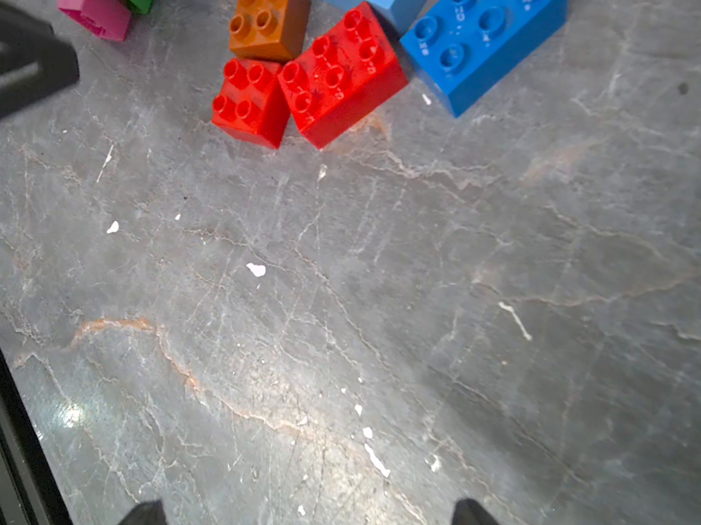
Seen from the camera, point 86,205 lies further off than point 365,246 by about 8.3 cm.
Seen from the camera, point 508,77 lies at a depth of 17.3 cm.
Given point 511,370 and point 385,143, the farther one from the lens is point 385,143.
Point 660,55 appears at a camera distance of 15.5 cm.
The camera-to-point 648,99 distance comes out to 15.4 cm.
